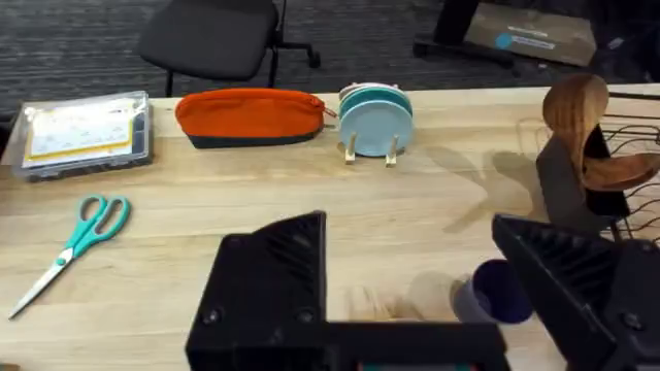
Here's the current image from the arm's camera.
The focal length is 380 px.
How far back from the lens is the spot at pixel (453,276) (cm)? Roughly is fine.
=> about 55 centimeters
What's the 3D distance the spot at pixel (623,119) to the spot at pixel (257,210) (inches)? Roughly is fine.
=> about 26 inches
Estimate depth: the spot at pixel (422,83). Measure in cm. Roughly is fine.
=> about 186 centimeters
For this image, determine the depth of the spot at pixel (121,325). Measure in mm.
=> about 511 millimeters
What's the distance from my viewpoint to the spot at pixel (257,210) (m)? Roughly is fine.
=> about 0.59 meters
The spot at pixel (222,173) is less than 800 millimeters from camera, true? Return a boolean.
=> true
